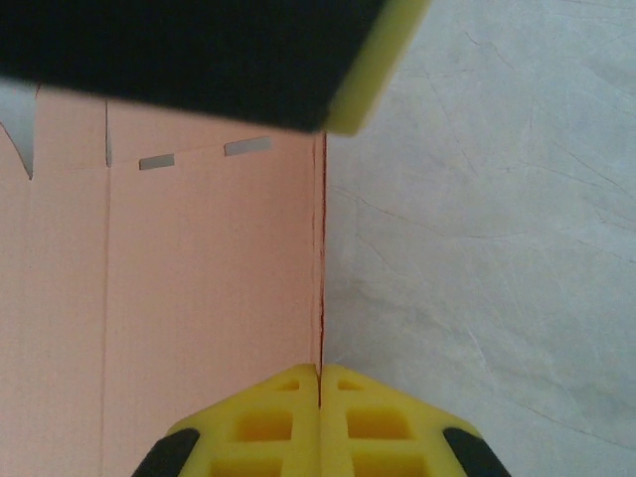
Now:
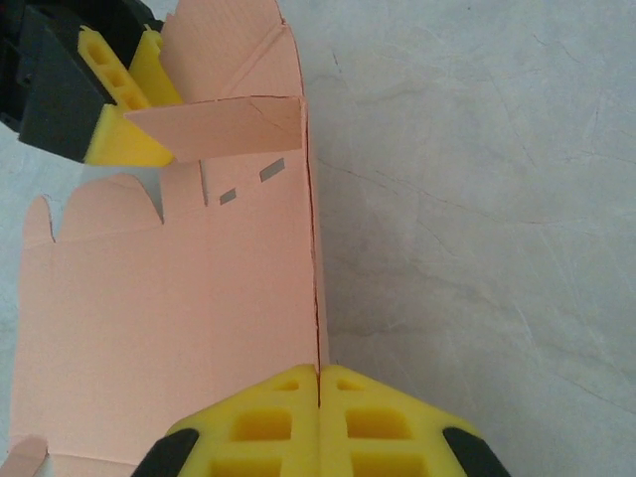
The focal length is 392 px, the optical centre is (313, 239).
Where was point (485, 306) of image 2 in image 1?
[436, 331]
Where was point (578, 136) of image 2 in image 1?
[516, 145]
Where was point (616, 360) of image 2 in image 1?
[564, 379]
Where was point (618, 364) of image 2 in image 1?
[566, 383]
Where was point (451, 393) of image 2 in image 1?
hidden
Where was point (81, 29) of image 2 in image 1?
out of view
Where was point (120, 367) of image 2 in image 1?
out of view
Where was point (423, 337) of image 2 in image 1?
[372, 371]
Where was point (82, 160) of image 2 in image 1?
moved
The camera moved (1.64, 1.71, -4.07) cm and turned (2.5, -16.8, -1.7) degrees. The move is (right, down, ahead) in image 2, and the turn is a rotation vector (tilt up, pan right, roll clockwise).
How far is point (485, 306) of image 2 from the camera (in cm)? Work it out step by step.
Match in image 1: (436, 331)
Lens distortion: small
Corrected for the turn = (436, 331) rotated by (-2.5, 16.8, 1.7) degrees = (579, 371)
Parallax in x = 579 - 485 = 94 px
Pixels from centre = 579 - 313 = 266 px
Depth = (focal length · move right - pixels from centre · move ahead) / parallax = (392 · 1.64 - 266 · (-4.07)) / 94 = (642.88 - (-1082.62)) / 94 = 1725.5 / 94 = 18.4 cm
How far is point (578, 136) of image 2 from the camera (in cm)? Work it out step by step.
Match in image 1: (516, 145)
Lens distortion: small
Corrected for the turn = (516, 145) rotated by (-2.5, 16.8, 1.7) degrees = (694, 152)
Parallax in x = 694 - 578 = 116 px
Pixels from centre = 694 - 313 = 381 px
Depth = (focal length · move right - pixels from centre · move ahead) / parallax = (392 · 1.64 - 381 · (-4.07)) / 116 = (642.88 - (-1550.67)) / 116 = 2193.55 / 116 = 18.9 cm
